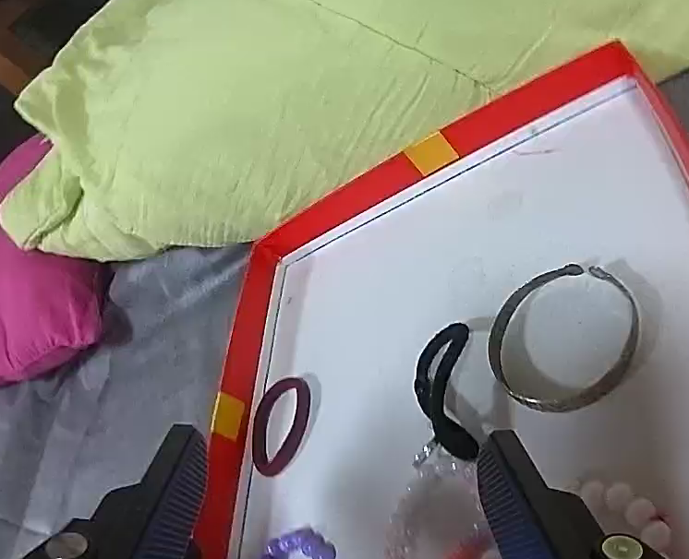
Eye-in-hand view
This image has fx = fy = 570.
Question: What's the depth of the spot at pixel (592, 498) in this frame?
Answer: Around 0.164 m

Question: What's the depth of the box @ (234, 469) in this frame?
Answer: Around 0.301 m

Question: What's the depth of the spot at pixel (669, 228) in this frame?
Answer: Around 0.200 m

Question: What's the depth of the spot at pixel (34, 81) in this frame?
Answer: Around 0.470 m

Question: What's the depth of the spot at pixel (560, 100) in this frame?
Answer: Around 0.270 m

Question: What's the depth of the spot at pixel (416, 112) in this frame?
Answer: Around 0.306 m

